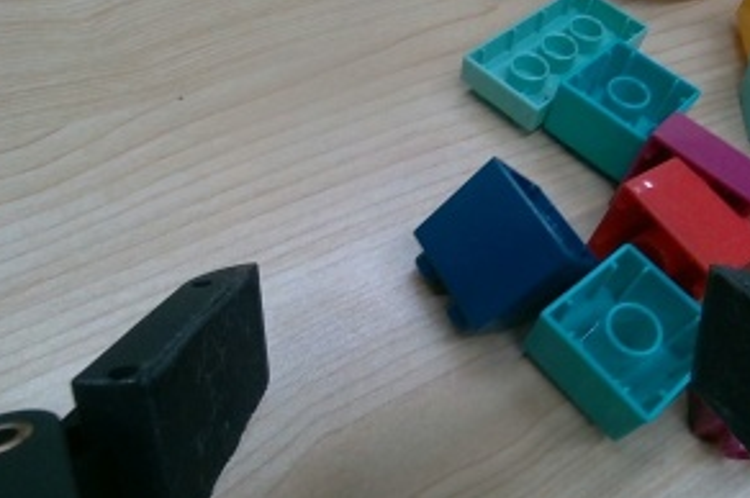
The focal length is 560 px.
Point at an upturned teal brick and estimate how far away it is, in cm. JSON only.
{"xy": [612, 342], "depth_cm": 12.5}
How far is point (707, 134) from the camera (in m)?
0.148
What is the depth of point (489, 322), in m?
0.133
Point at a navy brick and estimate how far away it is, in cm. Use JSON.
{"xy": [499, 245], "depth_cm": 13.1}
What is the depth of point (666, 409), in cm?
14.0
